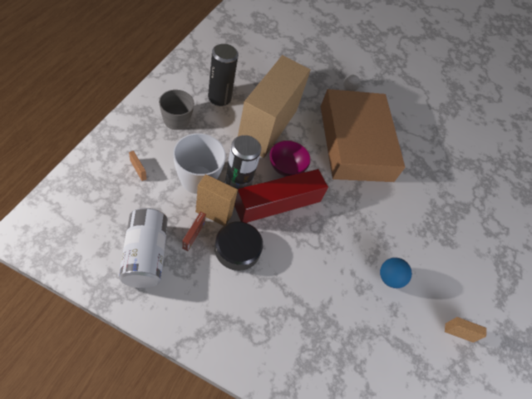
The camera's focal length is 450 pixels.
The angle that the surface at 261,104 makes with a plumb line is 89°.
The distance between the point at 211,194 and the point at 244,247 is 4.3 in.
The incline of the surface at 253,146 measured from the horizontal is 0°.
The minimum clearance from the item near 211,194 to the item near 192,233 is 0.4 in.
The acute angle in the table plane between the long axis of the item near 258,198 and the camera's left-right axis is 23°.
